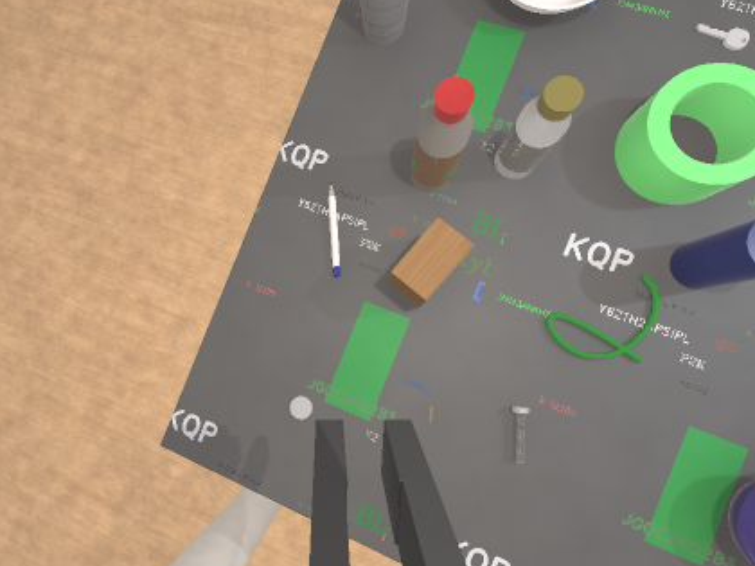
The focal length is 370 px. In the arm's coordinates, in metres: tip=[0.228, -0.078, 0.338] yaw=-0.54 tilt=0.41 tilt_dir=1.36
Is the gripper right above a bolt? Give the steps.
Bolt: pixel (520, 432)
Spot straight below the gripper: (374, 372)
Error right in the picture ~ 0.146 m
Error up in the picture ~ -0.057 m
Picture right, in the arm's axes = (cos(yaw), sin(yaw)) = (cos(-0.54), sin(-0.54)) = (0.858, -0.514)
Picture up, in the arm's axes = (-sin(yaw), cos(yaw)) = (0.514, 0.858)
Move = error right * picture right + error up * picture up = 0.146 * (0.858, -0.514) + (-0.057) * (0.514, 0.858) = (0.096, -0.124) m
Goal = tip + move = (0.228, -0.078) + (0.096, -0.124) = (0.324, -0.202) m
Length of the move = sqrt(0.096**2 + (-0.124)**2) = 0.157 m
Lined up (within 0.02 m)? 0.157 >= 0.02, so no
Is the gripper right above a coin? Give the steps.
Coin: pixel (301, 406)
Spot straight below the gripper: (374, 372)
Error right in the picture ~ -0.081 m
Error up in the picture ~ -0.039 m
Picture right, in the arm's axes = (cos(yaw), sin(yaw)) = (cos(-0.54), sin(-0.54)) = (0.858, -0.514)
Picture up, in the arm's axes = (-sin(yaw), cos(yaw)) = (0.514, 0.858)
Move = error right * picture right + error up * picture up = -0.081 * (0.858, -0.514) + (-0.039) * (0.514, 0.858) = (-0.090, 0.008) m
Goal = tip + move = (0.228, -0.078) + (-0.090, 0.008) = (0.138, -0.070) m
Length of the move = sqrt((-0.090)**2 + 0.008**2) = 0.090 m
Lined up (within 0.02 m)? 0.090 >= 0.02, so no
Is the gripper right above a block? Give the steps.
Block: pixel (428, 263)
Spot straight below the gripper: (374, 372)
Error right in the picture ~ 0.051 m
Error up in the picture ~ 0.105 m
Picture right, in the arm's axes = (cos(yaw), sin(yaw)) = (cos(-0.54), sin(-0.54)) = (0.858, -0.514)
Picture up, in the arm's axes = (-sin(yaw), cos(yaw)) = (0.514, 0.858)
Move = error right * picture right + error up * picture up = 0.051 * (0.858, -0.514) + 0.105 * (0.514, 0.858) = (0.098, 0.064) m
Goal = tip + move = (0.228, -0.078) + (0.098, 0.064) = (0.326, -0.014) m
Length of the move = sqrt(0.098**2 + 0.064**2) = 0.117 m
Lined up (within 0.02 m)? 0.117 >= 0.02, so no
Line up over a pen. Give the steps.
Pen: pixel (333, 232)
Spot straight below the gripper: (374, 372)
Error right in the picture ~ -0.044 m
Error up in the picture ~ 0.155 m
Picture right, in the arm's axes = (cos(yaw), sin(yaw)) = (cos(-0.54), sin(-0.54)) = (0.858, -0.514)
Picture up, in the arm's axes = (-sin(yaw), cos(yaw)) = (0.514, 0.858)
Move = error right * picture right + error up * picture up = -0.044 * (0.858, -0.514) + 0.155 * (0.514, 0.858) = (0.042, 0.156) m
Goal = tip + move = (0.228, -0.078) + (0.042, 0.156) = (0.270, 0.078) m
Length of the move = sqrt(0.042**2 + 0.156**2) = 0.162 m
Lined up before the move (within 0.02 m)? 0.162 >= 0.02, so no
